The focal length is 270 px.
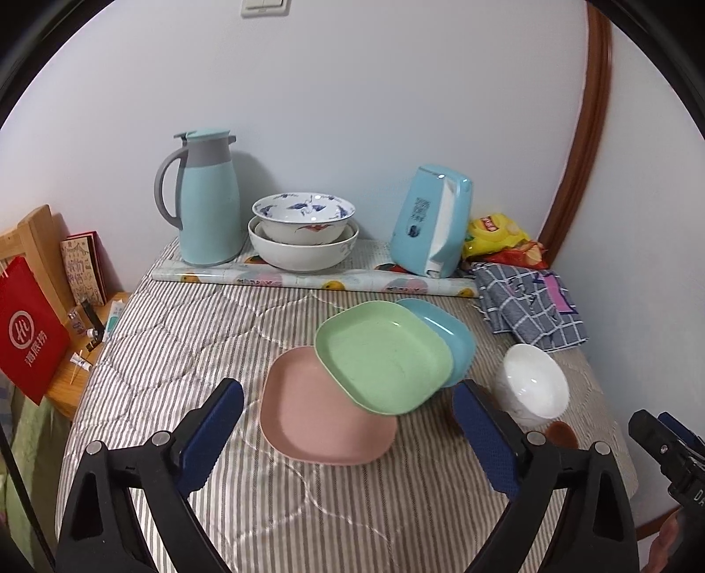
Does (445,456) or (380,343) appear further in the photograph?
(380,343)

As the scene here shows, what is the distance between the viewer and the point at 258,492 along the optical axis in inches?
8.17

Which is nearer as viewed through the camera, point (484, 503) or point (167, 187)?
point (484, 503)

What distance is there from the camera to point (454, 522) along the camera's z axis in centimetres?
19.9

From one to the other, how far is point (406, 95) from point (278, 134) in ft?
0.87

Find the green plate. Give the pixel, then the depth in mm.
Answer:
[384,355], 318 mm

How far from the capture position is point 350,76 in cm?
37.1

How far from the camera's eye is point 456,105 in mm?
413

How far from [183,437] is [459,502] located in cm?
28.6

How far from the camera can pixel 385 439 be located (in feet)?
0.83

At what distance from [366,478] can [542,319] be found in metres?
0.43

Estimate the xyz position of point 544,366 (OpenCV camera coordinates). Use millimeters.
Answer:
(292, 90, 318)

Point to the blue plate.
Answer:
(445, 331)

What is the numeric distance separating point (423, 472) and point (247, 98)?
64.9 centimetres

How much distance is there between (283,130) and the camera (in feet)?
1.41

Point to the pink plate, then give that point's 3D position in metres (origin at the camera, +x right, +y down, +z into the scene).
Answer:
(317, 419), at (-0.033, 0.124, 0.277)

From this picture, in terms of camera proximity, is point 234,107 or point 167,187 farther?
point 167,187

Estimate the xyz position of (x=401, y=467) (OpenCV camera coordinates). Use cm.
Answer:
(5.7, 17.2, 24.9)

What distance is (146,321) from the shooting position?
0.33m

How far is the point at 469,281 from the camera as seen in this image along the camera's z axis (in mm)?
481
